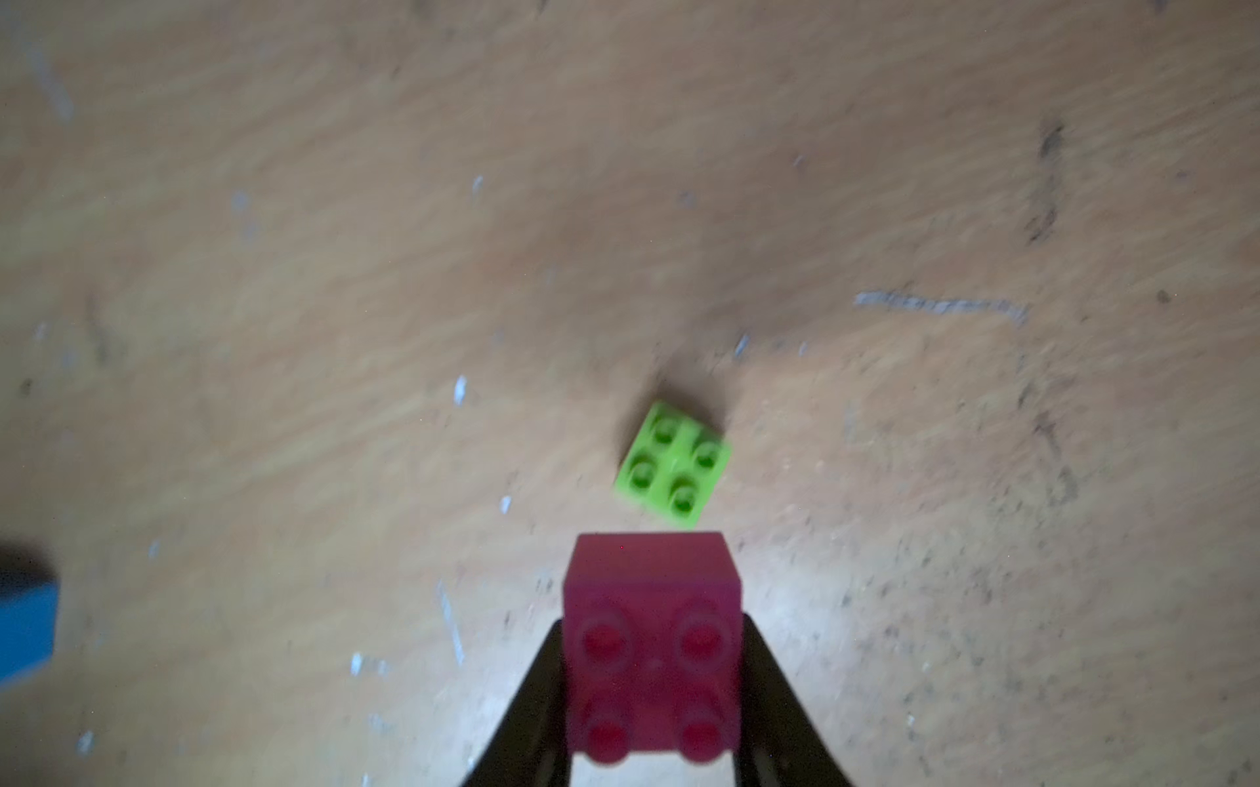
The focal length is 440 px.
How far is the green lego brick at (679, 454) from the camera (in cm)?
14.7
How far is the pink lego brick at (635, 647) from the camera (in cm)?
7.2
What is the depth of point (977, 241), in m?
0.168
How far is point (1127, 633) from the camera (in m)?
0.173
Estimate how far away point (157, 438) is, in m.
0.176
